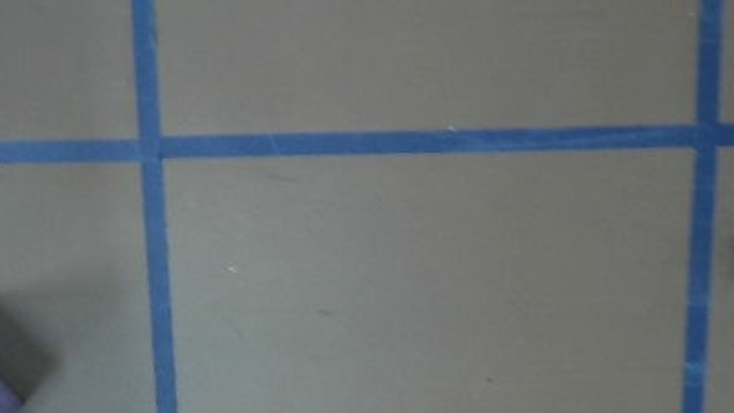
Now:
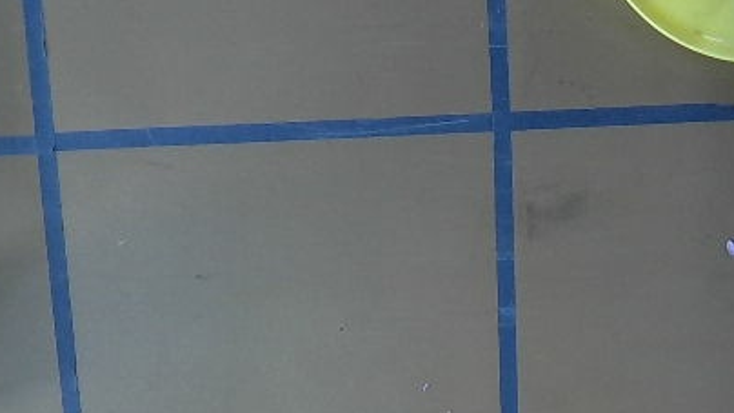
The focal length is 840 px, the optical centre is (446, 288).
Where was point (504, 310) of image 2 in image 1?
[691, 366]
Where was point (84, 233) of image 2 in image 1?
[191, 255]
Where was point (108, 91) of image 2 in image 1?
[224, 86]
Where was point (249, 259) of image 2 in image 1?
[385, 293]
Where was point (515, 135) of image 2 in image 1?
[722, 152]
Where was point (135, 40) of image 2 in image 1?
[259, 25]
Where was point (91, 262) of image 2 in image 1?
[199, 290]
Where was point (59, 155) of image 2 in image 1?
[165, 163]
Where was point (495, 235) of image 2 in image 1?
[687, 276]
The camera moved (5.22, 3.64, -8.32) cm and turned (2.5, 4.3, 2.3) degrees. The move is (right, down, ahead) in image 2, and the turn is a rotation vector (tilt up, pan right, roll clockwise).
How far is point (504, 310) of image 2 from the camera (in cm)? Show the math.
Match in image 1: (691, 366)
Lens distortion: small
Corrected for the turn = (691, 366) rotated by (-2.5, -4.3, -2.3) degrees = (629, 393)
Disparity in x = 629 − 504 = 125 px
Pixels from centre = 629 − 446 = 183 px
Depth = (focal length × move right − pixels from centre × move ahead) / disparity = (840 × 5.22 − 183 × (-8.32)) / 125 = (4384.8 − (-1522.56)) / 125 = 5907.36 / 125 = 47.3 cm
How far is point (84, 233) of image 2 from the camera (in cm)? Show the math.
Match in image 1: (191, 255)
Lens distortion: small
Corrected for the turn = (191, 255) rotated by (-2.5, -4.3, -2.3) degrees = (120, 303)
Disparity in y = 303 − 233 = 70 px
Pixels from centre = 303 − 288 = 15 px
Depth = (focal length × move down − pixels from centre × move ahead) / disparity = (840 × 3.64 − 15 × (-8.32)) / 70 = (3057.6 − (-124.8)) / 70 = 3182.4 / 70 = 45.5 cm
